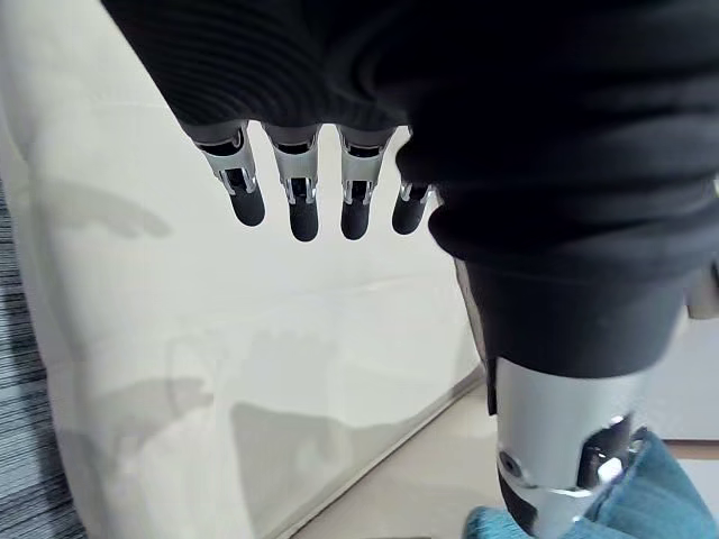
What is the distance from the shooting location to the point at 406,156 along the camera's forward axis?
0.219 ft

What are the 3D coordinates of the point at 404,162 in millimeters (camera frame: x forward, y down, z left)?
(68, -24, -7)

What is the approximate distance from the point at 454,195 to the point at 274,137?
0.073 metres

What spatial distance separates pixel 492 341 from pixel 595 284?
0.081ft

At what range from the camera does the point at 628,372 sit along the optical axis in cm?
6.2

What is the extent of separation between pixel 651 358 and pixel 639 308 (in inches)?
0.54

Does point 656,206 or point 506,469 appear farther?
point 506,469

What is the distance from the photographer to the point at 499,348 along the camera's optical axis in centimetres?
7.2

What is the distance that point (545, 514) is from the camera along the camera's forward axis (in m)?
0.089

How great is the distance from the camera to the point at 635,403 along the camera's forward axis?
6.9 cm

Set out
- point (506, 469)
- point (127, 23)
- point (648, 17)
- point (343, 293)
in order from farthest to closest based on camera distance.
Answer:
point (343, 293) → point (506, 469) → point (127, 23) → point (648, 17)

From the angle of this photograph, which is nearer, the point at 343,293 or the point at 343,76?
the point at 343,76

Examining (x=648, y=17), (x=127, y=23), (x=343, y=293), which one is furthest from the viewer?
(x=343, y=293)

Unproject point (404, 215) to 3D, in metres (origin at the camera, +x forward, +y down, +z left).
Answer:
(0.167, -0.032, -0.018)

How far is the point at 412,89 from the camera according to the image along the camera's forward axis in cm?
5.8

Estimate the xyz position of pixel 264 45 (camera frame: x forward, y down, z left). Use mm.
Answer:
(64, -44, 20)

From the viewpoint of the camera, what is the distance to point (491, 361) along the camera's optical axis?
0.254 feet

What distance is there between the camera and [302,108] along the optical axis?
0.082 m

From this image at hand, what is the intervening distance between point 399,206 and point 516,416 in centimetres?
11.3

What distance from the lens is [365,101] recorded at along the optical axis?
0.070 m

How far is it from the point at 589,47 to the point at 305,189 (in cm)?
12.0

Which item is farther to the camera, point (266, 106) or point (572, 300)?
point (266, 106)

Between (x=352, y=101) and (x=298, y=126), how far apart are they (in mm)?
23
